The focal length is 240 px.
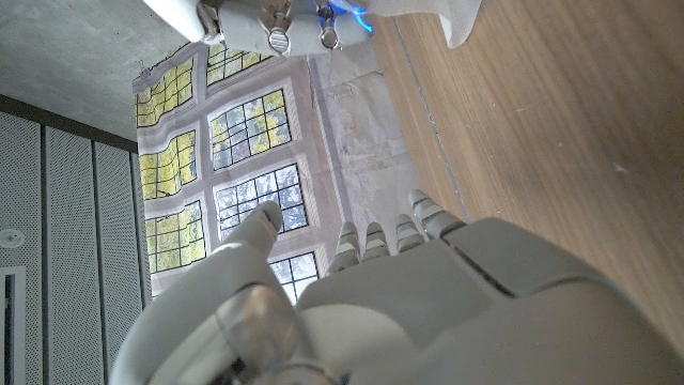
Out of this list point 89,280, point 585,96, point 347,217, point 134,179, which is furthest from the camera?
point 134,179

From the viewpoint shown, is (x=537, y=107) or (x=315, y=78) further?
(x=315, y=78)

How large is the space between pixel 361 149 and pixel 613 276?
1.779ft

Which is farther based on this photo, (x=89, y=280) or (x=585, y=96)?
(x=89, y=280)

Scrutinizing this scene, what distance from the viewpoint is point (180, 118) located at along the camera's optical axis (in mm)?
831

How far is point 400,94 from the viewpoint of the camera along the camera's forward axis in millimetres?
516

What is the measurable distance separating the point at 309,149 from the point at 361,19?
515 millimetres

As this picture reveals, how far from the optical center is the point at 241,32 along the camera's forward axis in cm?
15.4

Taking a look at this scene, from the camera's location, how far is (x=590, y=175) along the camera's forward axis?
12.1 centimetres

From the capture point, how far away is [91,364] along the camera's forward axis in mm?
1053

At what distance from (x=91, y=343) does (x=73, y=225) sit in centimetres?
51.0

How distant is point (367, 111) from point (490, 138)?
1.581 ft

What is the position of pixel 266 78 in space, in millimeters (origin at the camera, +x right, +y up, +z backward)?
(-218, 343, -739)

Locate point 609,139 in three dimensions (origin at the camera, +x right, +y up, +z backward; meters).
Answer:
(0.122, 0.024, -0.106)

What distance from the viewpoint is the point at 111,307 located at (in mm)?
1164

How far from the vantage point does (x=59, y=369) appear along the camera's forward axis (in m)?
0.97

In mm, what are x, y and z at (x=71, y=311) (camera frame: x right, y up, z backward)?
(-1162, -453, -1041)

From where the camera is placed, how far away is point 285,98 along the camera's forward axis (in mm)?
707

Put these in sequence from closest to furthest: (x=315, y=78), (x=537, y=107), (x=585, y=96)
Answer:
(x=585, y=96) < (x=537, y=107) < (x=315, y=78)

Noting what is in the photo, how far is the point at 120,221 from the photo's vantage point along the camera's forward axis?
1304mm

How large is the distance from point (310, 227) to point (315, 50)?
489mm

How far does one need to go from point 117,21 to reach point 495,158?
137.9 cm

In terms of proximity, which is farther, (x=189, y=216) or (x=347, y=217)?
(x=189, y=216)
